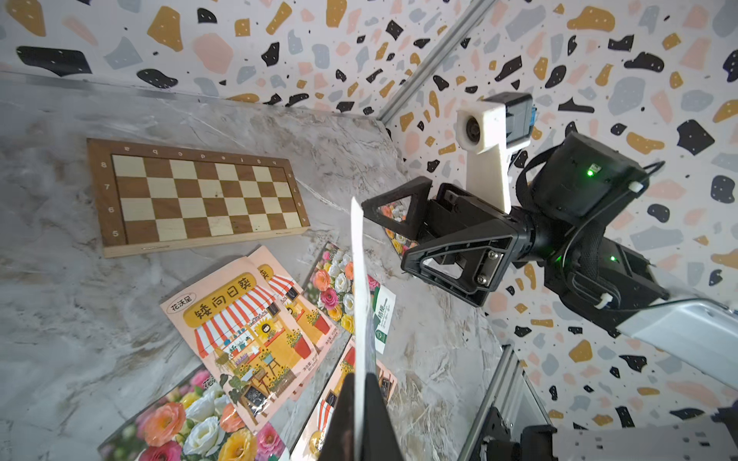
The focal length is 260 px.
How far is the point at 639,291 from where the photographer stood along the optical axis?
0.764 ft

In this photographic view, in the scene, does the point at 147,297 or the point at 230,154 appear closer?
the point at 147,297

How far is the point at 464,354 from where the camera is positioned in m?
0.599

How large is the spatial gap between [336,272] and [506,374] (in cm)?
54.6

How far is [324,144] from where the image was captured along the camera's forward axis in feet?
1.878

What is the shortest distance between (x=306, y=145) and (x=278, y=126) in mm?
61

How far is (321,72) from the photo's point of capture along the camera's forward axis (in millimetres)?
540

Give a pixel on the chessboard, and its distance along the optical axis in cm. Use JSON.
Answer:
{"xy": [200, 196], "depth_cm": 32.6}

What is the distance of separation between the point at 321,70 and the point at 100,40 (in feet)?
1.095

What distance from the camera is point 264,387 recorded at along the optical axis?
0.312 meters

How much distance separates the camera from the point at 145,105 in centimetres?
35.9

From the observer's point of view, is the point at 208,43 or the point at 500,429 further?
the point at 500,429

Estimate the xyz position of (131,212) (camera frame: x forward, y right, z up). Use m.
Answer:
(0.275, -0.247, 0.028)

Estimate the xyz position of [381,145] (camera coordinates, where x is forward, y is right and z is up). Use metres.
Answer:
(0.732, 0.047, 0.249)

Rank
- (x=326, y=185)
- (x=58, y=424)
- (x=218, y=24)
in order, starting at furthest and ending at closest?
(x=326, y=185) > (x=218, y=24) > (x=58, y=424)

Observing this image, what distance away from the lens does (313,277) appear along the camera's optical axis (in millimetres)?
414

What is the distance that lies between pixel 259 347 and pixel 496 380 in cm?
58.3

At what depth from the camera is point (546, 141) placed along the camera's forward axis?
0.609m
